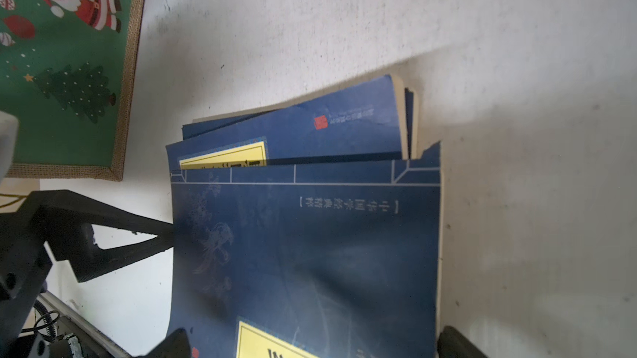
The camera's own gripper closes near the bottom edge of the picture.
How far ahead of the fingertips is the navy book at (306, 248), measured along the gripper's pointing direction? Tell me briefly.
3.5 cm ahead.
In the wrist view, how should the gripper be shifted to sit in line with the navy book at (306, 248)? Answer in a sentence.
Translate 0.2 cm to the left and 1.7 cm up.
